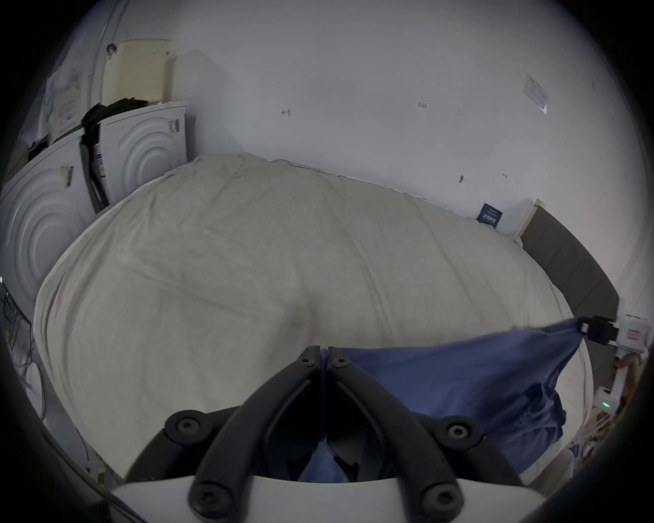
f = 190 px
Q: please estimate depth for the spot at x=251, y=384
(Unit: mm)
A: Roughly 192 millimeters from the viewpoint.
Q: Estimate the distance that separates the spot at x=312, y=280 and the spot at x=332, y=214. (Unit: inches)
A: Looks like 9.8 inches.
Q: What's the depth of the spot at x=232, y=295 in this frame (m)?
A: Around 0.277 meters.
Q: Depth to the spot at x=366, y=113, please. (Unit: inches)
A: It's 29.1 inches away.
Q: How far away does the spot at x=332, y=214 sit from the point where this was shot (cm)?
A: Estimated at 51.7 centimeters.
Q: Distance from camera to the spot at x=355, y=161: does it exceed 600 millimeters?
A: yes
